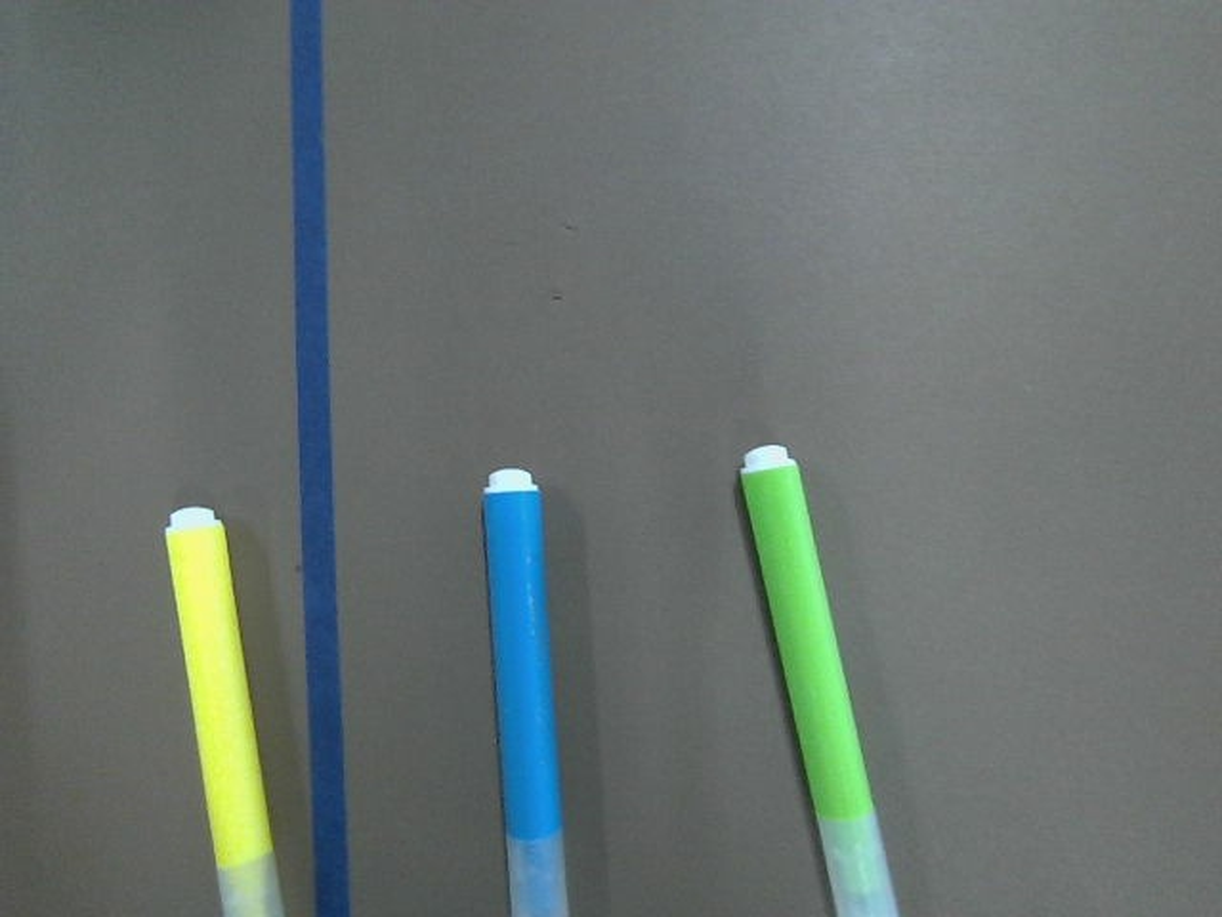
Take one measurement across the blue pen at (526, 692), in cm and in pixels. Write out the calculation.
Actual size ≈ 1.5 cm
Opposite edges: (497, 695), (550, 691)
Size in the image = √((550 - 497)² + (695 - 691)²) = 53 px
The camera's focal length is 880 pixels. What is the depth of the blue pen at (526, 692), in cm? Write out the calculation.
Distance from the camera = focal length · actual size / size in the image = 880 · 1.5 / 53 = 24.9 cm
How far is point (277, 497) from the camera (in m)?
0.259
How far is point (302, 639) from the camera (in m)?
0.256
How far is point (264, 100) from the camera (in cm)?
26.8
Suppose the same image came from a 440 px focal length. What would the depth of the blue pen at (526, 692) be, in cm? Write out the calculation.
Distance from the camera = focal length · actual size / size in the image = 440 · 1.5 / 53 = 12.5 cm
